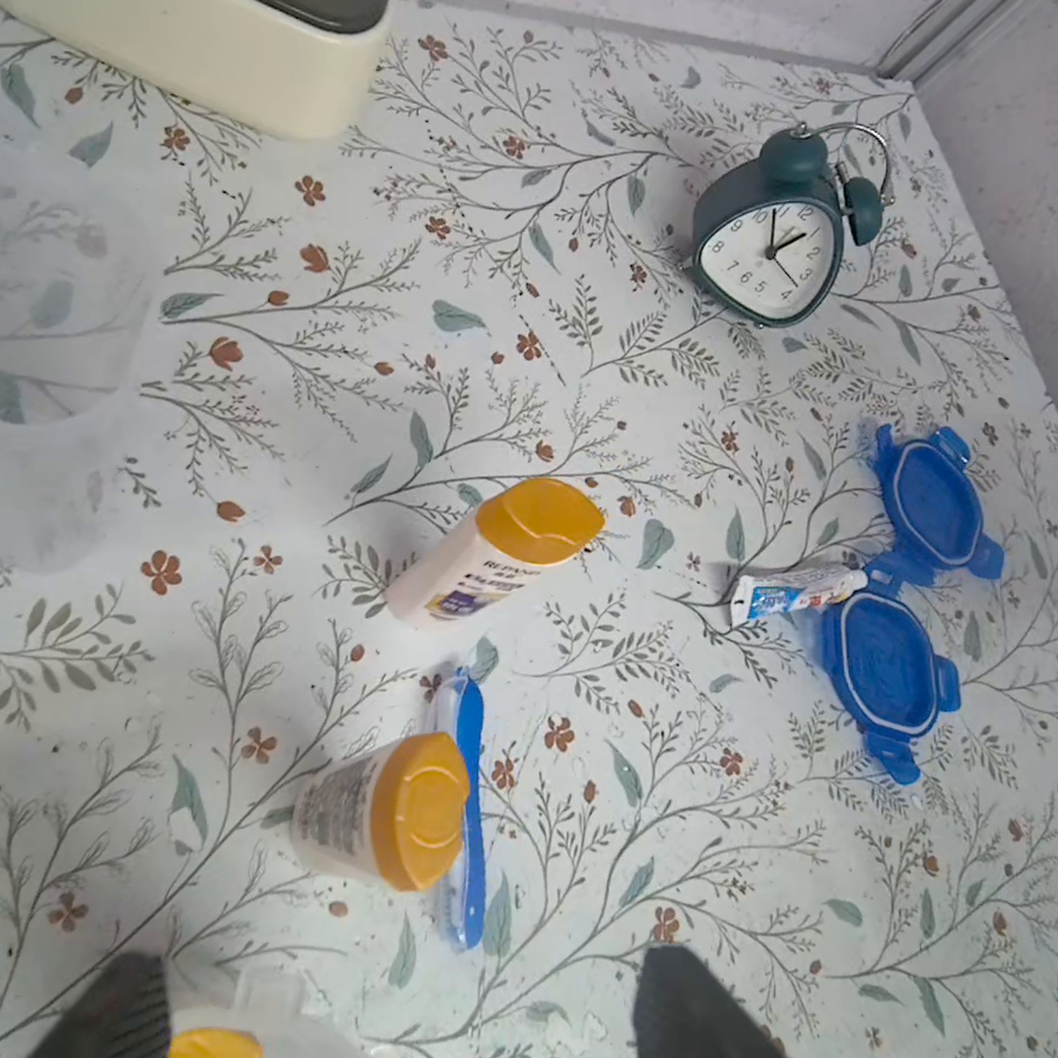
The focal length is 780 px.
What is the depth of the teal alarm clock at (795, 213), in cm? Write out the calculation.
True size ~ 8.0 cm
Endpoints: (739, 165), (843, 253)
Apparent size = sqrt((843 - 739)**2 + (253 - 165)**2) = 136 px
Depth = focal length * true size / apparent size = 780 * 8.0 / 136 = 45.9 cm
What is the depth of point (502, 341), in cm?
42.8
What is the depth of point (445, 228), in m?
0.435
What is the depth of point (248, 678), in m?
0.327
